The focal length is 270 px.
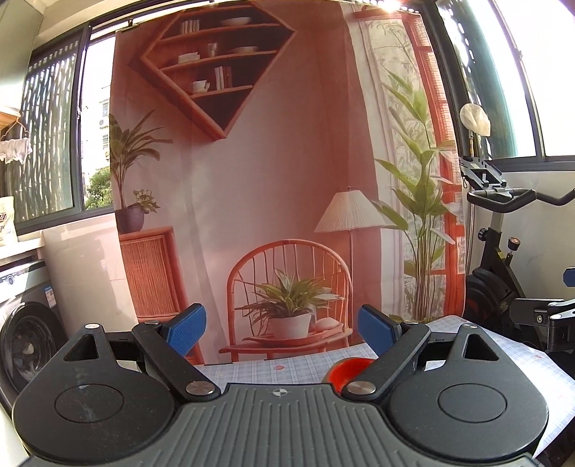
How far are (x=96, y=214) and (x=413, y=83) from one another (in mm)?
1467

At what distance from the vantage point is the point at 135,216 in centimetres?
77.8

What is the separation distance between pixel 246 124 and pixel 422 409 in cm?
84.3

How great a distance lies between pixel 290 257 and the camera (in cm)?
85.4

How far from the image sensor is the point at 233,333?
869 millimetres

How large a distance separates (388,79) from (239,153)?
0.600m

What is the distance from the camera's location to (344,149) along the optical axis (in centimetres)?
83.2

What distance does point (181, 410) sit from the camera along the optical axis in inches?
1.93

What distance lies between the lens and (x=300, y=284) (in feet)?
2.859

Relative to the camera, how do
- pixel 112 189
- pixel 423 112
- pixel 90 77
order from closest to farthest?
pixel 112 189
pixel 423 112
pixel 90 77

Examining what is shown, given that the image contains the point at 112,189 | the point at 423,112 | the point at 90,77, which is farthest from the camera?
the point at 90,77

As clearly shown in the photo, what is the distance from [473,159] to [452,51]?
3.003 feet

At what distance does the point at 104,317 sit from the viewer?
3.645 ft

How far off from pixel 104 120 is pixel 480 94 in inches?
85.72

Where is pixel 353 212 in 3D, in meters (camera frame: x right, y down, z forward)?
(0.210, -0.068, 0.861)

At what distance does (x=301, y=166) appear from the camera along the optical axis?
0.822 m

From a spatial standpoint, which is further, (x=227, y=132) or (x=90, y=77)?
(x=90, y=77)

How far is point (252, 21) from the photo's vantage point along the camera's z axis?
0.740 metres

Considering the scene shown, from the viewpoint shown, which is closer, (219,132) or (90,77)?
(219,132)

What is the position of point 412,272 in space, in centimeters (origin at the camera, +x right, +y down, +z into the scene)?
(45.9, 13.8, 92.2)

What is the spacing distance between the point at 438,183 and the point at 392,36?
61.3 cm

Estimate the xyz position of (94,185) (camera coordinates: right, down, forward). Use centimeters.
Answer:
(-103.6, -26.9, 119.5)
